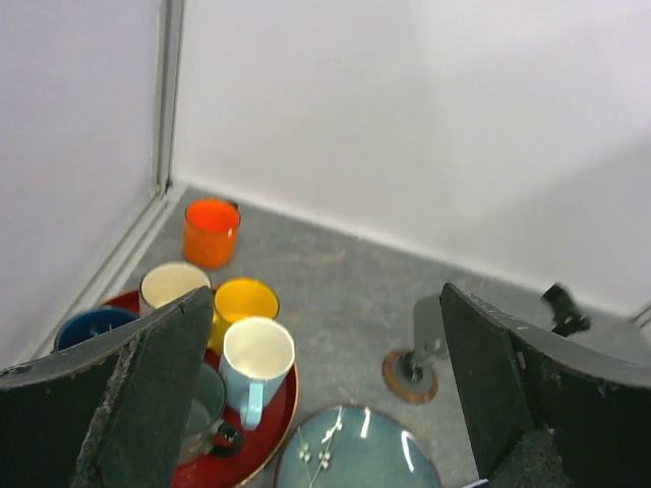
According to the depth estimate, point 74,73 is 455 mm from the camera.
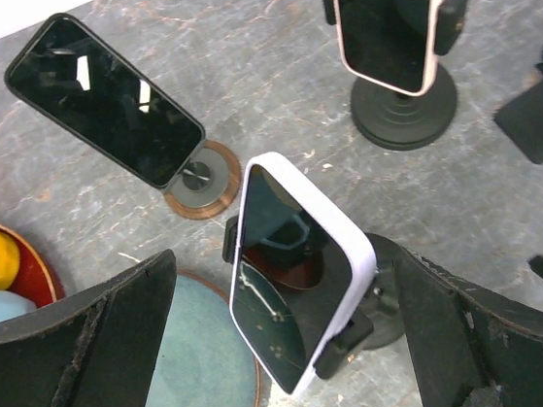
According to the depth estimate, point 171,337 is 394 mm from the camera.
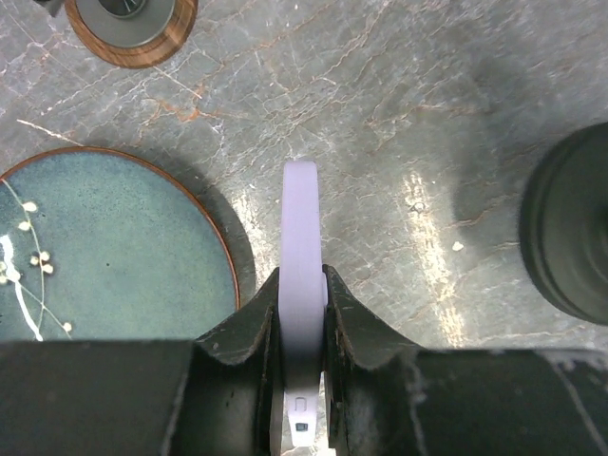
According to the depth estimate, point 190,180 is 278 mm from the camera.
